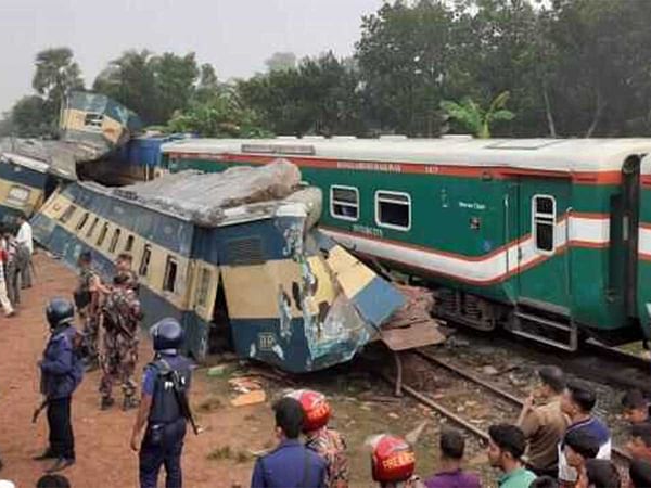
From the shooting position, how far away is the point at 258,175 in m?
13.4

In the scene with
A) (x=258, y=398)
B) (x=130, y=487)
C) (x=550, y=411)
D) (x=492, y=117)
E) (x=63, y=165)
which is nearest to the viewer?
(x=550, y=411)

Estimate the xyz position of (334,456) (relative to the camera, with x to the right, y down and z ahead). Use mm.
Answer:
(55, 1269, 5226)

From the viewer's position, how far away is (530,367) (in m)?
12.0

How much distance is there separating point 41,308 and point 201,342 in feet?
16.4

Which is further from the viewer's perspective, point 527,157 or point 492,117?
point 492,117

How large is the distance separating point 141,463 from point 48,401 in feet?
5.68

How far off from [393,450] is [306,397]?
815mm

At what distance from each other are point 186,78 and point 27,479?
4391 cm

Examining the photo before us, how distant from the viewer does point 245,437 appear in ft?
30.7

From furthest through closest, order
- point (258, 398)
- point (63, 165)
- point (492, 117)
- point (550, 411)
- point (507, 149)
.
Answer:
point (492, 117), point (63, 165), point (507, 149), point (258, 398), point (550, 411)

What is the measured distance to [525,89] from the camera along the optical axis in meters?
31.8

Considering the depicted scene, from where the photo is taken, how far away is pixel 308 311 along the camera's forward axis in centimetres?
1082

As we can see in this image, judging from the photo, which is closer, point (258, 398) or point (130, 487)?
point (130, 487)

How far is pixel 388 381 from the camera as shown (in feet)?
36.9

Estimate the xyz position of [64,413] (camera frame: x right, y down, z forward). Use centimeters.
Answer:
(-241, 157, 811)

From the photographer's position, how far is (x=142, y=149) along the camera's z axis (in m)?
30.1

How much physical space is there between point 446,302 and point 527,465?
8199 mm

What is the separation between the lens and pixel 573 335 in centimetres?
1133

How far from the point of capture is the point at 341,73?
1546 inches

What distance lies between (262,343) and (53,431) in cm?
354

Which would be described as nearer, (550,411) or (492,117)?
(550,411)

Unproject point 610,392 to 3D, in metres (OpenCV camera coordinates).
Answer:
(3.57, 1.86, 10.90)
